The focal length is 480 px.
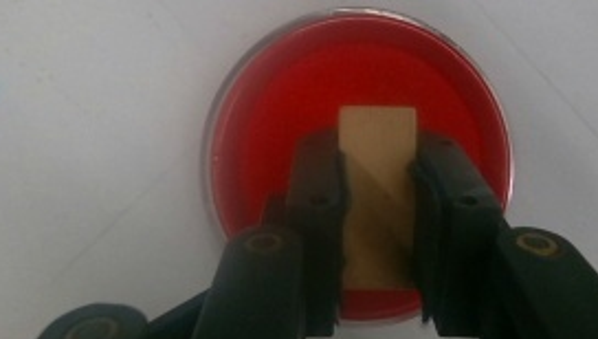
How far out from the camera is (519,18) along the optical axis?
137 millimetres

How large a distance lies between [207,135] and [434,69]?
0.205 feet

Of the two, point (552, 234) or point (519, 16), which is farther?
point (519, 16)

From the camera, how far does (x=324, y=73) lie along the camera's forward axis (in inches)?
4.73

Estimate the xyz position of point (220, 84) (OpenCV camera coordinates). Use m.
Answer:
(-0.021, -0.023, 0.131)

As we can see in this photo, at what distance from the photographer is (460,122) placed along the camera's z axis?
122mm

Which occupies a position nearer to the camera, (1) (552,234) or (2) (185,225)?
(1) (552,234)

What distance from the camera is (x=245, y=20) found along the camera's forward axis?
131 mm

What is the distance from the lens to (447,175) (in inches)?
3.23

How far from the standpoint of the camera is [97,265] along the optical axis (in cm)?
12.9

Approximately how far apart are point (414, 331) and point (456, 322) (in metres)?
0.060

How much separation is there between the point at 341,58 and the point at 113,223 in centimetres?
7.3

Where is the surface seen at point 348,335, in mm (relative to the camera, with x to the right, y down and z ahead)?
(14, 46, 134)

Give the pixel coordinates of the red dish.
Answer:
(357,64)

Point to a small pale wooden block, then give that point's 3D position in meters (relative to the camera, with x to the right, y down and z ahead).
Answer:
(374,194), at (0.015, 0.005, 0.093)

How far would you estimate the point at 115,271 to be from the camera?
0.129 m

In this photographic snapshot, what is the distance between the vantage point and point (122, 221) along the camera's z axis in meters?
0.129

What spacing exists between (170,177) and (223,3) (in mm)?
49

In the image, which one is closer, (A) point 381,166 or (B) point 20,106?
(A) point 381,166
